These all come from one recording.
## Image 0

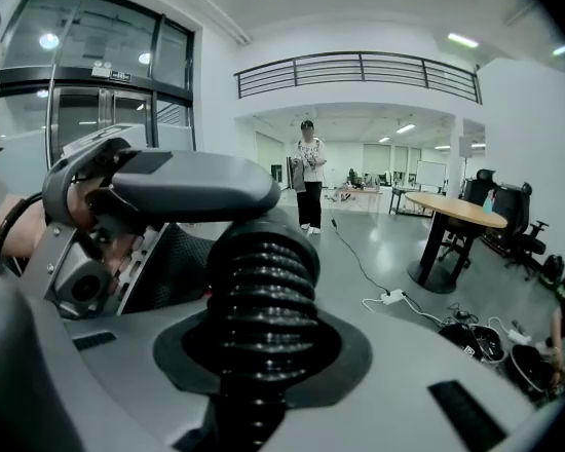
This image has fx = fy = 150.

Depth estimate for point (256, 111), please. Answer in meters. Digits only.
3.31

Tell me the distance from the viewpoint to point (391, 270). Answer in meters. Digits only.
1.49

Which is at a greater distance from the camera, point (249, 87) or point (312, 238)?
point (249, 87)

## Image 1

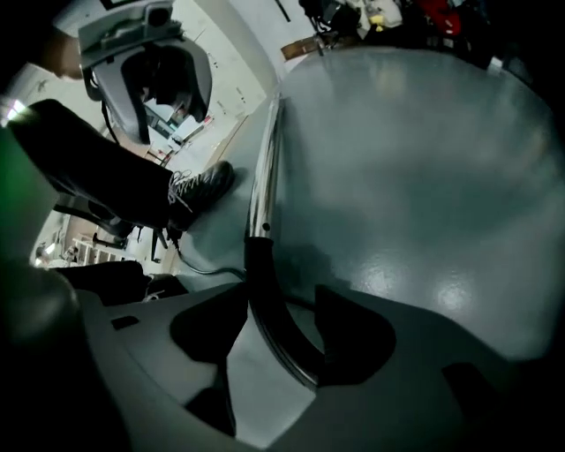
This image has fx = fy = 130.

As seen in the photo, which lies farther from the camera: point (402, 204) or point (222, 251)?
point (222, 251)

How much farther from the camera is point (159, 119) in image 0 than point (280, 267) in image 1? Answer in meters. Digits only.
1.78

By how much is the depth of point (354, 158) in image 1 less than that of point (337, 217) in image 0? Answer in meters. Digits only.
3.01

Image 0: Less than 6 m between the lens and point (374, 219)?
yes

